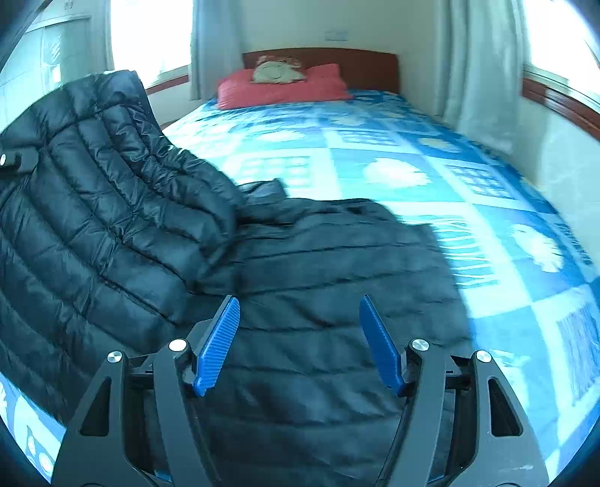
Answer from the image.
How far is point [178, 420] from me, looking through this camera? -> Its depth is about 1.5 inches.
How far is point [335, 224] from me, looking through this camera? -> Its depth is about 10.2 inches.
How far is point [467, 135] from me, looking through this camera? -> Its depth is about 21.0 inches.
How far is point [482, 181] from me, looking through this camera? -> Its depth is about 16.7 inches.
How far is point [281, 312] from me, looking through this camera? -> Its depth is about 7.4 inches.
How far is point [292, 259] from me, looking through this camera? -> Its depth is about 9.0 inches.
